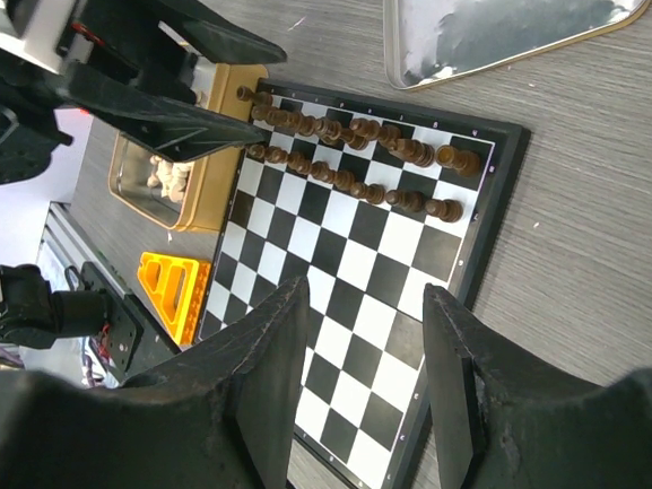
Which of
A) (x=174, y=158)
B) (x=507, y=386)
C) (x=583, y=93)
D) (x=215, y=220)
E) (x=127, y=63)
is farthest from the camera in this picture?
(x=215, y=220)

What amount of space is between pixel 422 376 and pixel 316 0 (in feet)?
1.142

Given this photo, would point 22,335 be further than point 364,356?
Yes

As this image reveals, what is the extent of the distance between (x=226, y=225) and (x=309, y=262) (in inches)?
5.01

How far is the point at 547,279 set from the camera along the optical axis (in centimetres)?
28.7

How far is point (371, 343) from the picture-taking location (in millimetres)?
359

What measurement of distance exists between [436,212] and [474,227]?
28 mm

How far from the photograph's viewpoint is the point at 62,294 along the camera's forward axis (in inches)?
25.92

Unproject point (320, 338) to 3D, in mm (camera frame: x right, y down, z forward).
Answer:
(-4, 75, 396)

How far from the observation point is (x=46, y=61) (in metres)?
0.316

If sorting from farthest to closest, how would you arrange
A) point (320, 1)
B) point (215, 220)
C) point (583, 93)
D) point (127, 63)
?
point (215, 220), point (320, 1), point (127, 63), point (583, 93)

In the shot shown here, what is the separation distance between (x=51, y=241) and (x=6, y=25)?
0.662 m

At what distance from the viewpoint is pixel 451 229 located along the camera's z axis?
31.9 cm

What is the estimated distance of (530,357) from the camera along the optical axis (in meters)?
0.086

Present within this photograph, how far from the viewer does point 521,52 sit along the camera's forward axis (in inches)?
12.01

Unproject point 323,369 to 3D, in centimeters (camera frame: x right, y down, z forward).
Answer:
(-0.1, 10.0, 39.2)

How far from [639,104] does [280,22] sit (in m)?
0.350

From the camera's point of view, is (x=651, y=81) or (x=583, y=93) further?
(x=583, y=93)

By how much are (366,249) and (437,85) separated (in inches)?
5.21

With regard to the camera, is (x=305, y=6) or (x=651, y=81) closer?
(x=651, y=81)

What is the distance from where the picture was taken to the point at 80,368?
29.62 inches

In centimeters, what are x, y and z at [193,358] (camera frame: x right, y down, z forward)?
(-2.3, 2.0, 9.0)

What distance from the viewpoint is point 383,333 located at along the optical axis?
352 millimetres
